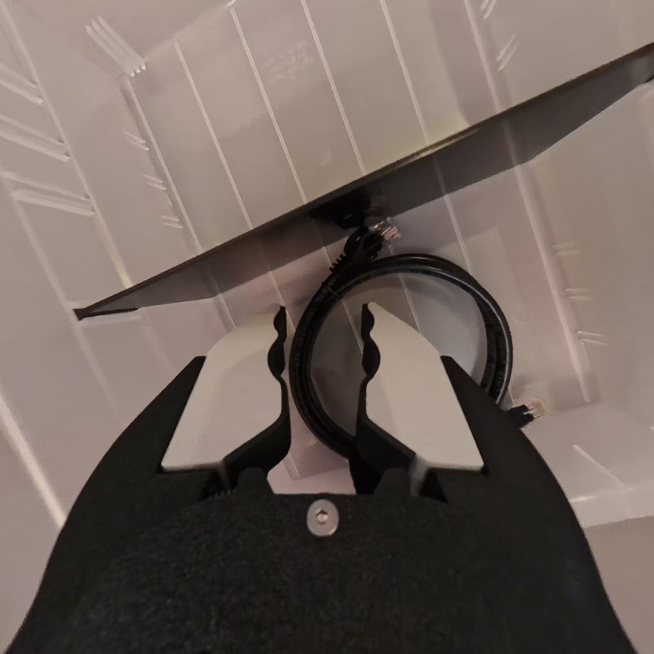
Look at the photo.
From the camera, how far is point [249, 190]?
It's 0.156 meters away.
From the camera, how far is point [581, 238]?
It's 0.127 meters away.
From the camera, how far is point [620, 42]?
It's 0.123 meters away.
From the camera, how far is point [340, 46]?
It's 0.139 meters away.
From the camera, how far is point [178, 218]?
It's 0.164 meters away.
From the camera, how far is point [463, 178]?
It's 0.117 meters away.
